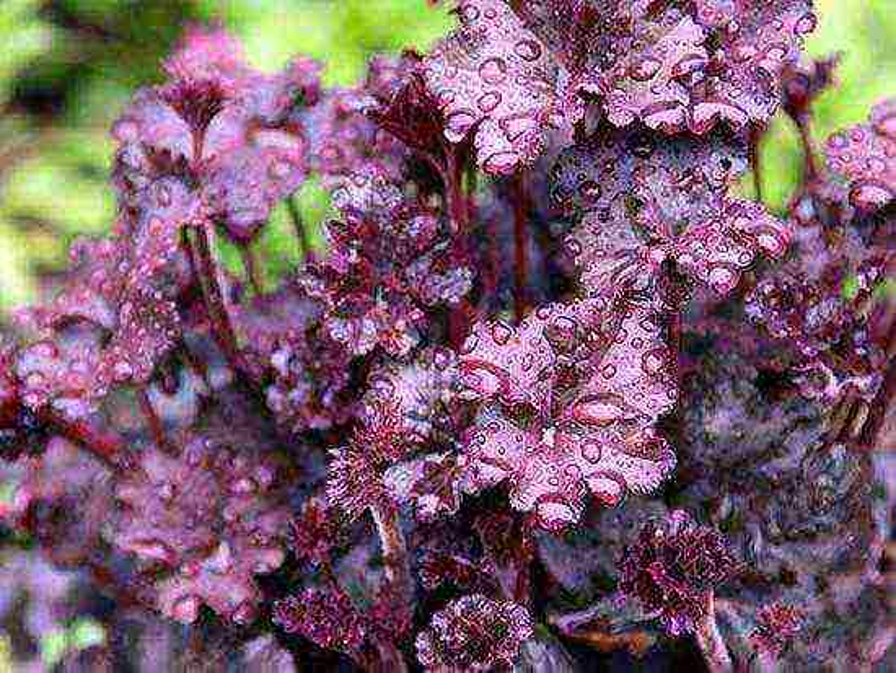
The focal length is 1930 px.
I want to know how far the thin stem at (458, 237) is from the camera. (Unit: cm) 29.9
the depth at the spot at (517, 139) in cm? 26.5
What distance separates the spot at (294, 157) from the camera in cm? 30.8
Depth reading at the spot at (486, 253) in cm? 32.7
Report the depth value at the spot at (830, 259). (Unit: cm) 30.4
